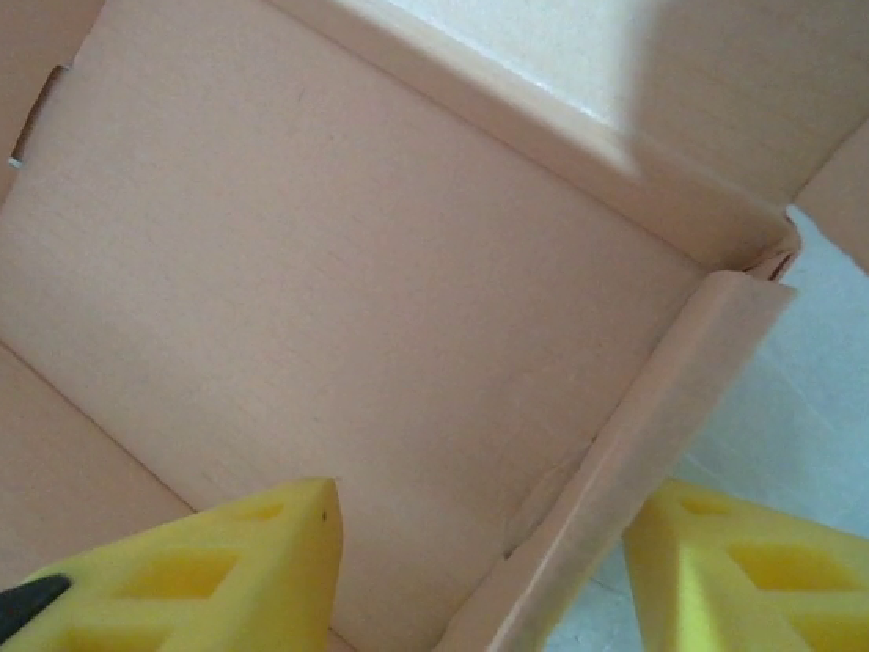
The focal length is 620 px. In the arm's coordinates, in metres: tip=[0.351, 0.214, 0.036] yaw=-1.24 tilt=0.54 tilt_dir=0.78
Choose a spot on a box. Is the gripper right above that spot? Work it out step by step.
Box: at (305, 234)
Spot straight below the gripper: (511, 466)
Offset right in the picture ≈ -0.043 m
Offset up in the picture ≈ 0.045 m
Picture right, in the arm's axes = (cos(yaw), sin(yaw)) = (cos(-1.24), sin(-1.24)) = (0.325, -0.946)
Picture up, in the arm's axes = (-sin(yaw), cos(yaw)) = (0.946, 0.325)
Move = offset right × picture right + offset up × picture up = -0.043 × (0.325, -0.946) + 0.045 × (0.946, 0.325) = (0.029, 0.055) m
New position = tip + move = (0.351, 0.214) + (0.029, 0.055) = (0.380, 0.269) m
Distance to move = √(0.029² + 0.055²) = 0.062 m
Lined up (within 0.02 m)? 0.062 ≥ 0.02, so no
